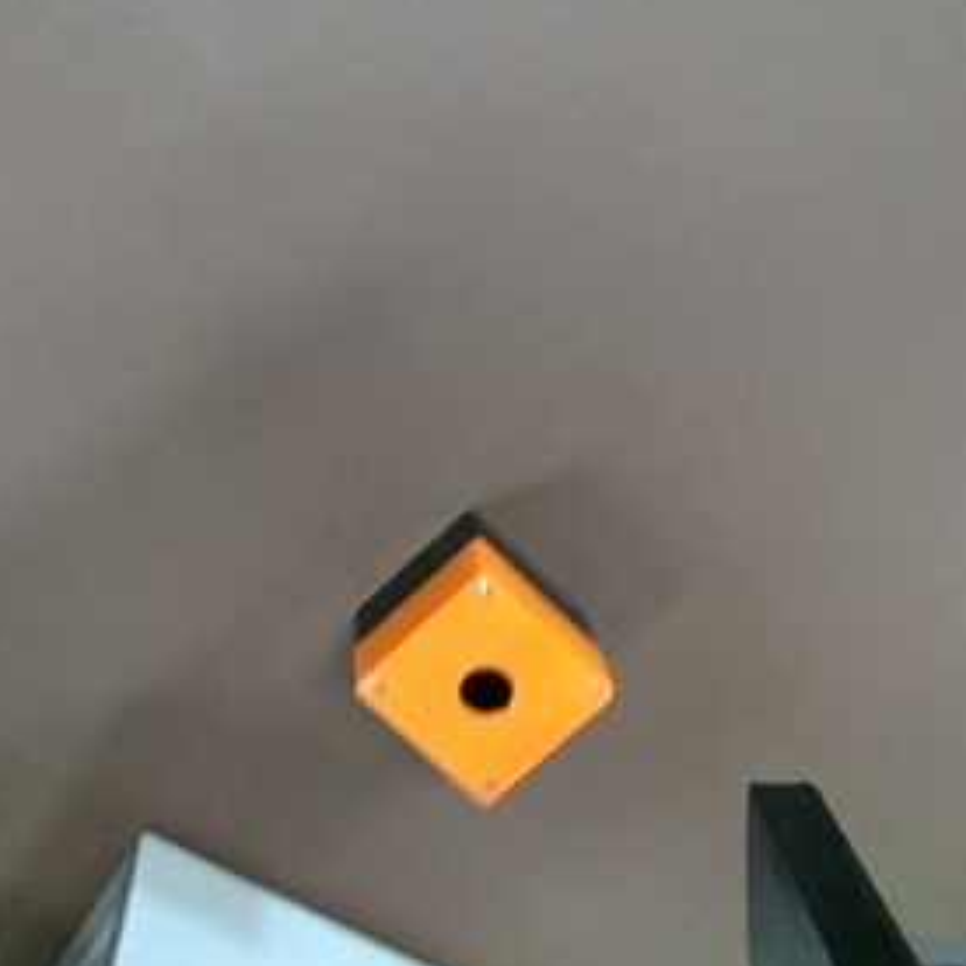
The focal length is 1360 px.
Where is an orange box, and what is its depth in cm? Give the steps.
Pixel: (474, 663)
Edge pixels: (403, 737), (549, 591)
Span in the image = √((549 − 403)² + (737 − 591)²) = 206 px
True span ≈ 8.2 cm
Depth = focal length × true span / span in the image = 1360 × 8.2 / 206 = 54.1 cm
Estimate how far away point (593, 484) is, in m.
0.580
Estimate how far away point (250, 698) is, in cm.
59.6
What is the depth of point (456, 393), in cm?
56.5
